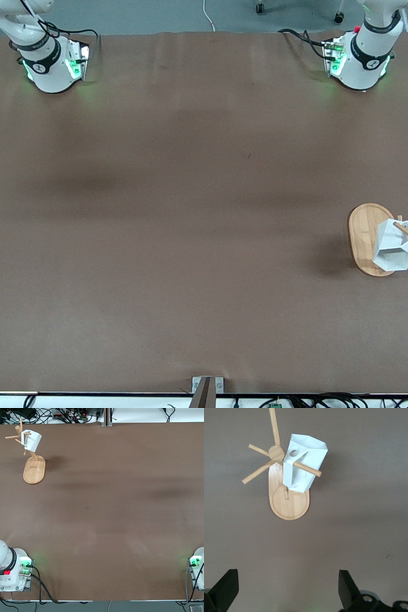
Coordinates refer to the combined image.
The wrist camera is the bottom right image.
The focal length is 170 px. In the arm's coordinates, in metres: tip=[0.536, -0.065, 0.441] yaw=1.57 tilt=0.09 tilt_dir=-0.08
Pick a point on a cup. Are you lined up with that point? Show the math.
Cup: at (304, 463)
Where the gripper would land: (297, 510)
Gap right in the picture ≈ 0.022 m
Gap up in the picture ≈ 0.131 m
Picture right, in the arm's axes = (cos(yaw), sin(yaw)) = (cos(1.57), sin(1.57)) = (0.001, 1.000)
Picture up, in the arm's axes = (-sin(yaw), cos(yaw)) = (-1.000, 0.001)
Move = gap right × picture right + gap up × picture up = 0.022 × (0.001, 1.000) + 0.131 × (-1.000, 0.001) = (-0.131, 0.022) m
Target = tip + move = (0.536, -0.065) + (-0.131, 0.022) = (0.405, -0.043) m
Length of the move = √((-0.131)² + 0.022²) = 0.133 m
Lined up (within 0.02 m)? 0.133 ≥ 0.02, so no
